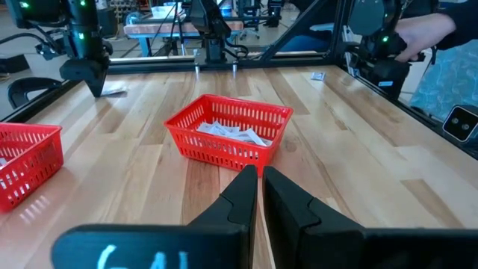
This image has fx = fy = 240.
hand lateral shift for the red basket at (226, 152) (metres) = 0.029 left
the red basket at (226, 152) offset from the jaw tips along pointing direction (metres) = 0.183
